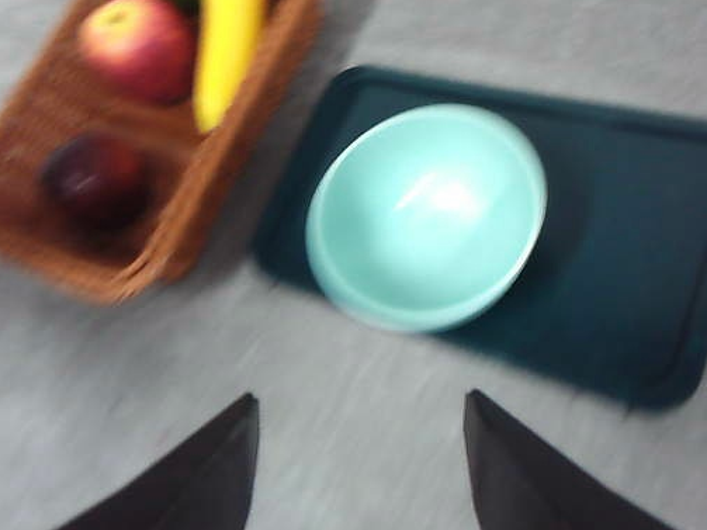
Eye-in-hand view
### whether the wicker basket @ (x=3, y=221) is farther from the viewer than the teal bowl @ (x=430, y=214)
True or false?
True

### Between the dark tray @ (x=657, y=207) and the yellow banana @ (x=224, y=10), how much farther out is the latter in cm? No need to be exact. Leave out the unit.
7

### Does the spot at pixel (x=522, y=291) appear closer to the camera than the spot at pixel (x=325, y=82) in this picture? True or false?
True

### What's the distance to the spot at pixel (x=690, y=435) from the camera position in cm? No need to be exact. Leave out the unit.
30

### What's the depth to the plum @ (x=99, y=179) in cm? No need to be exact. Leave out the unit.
41

